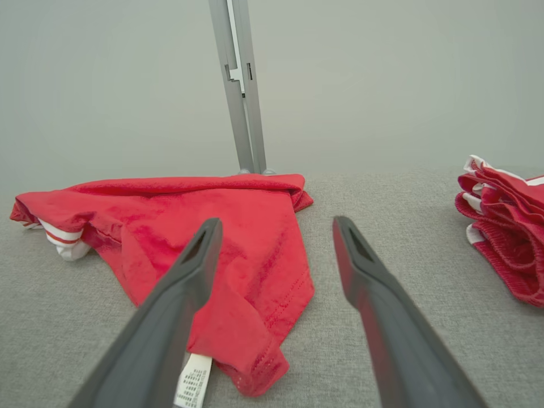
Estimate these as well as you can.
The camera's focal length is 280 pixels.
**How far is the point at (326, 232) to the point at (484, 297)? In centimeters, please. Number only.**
13.9

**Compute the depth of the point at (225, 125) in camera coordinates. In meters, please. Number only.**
0.715

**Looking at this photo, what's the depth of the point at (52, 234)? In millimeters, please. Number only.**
269

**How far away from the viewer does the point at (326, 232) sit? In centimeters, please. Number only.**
29.3

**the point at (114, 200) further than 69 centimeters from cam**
no

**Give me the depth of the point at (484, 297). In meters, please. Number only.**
0.213

